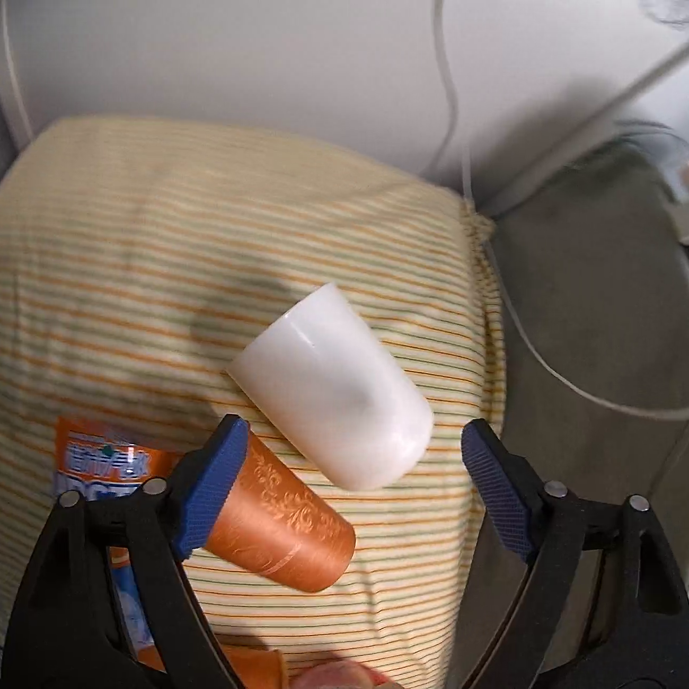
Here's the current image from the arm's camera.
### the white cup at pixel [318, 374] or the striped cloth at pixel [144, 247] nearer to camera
the white cup

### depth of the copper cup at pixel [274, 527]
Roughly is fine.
roughly 12 cm

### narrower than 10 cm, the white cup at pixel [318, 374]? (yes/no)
yes

